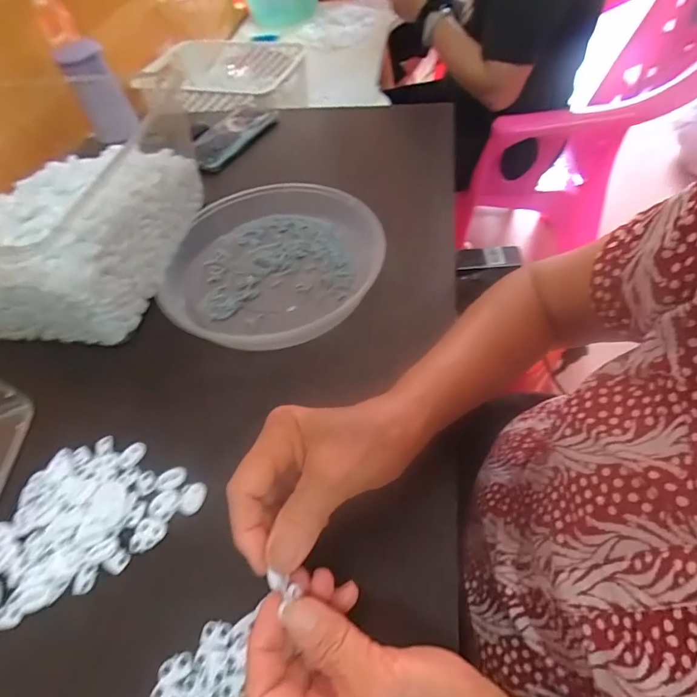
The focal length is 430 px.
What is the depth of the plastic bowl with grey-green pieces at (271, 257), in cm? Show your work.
Endpoints: (168, 267), (382, 267)
True size ≈ 23.0 cm
Size in pixels = 382 − 168 = 214 px
Distance = focal length × true size ÷ size in pixels = 430 × 23.0 ÷ 214 = 46.2 cm
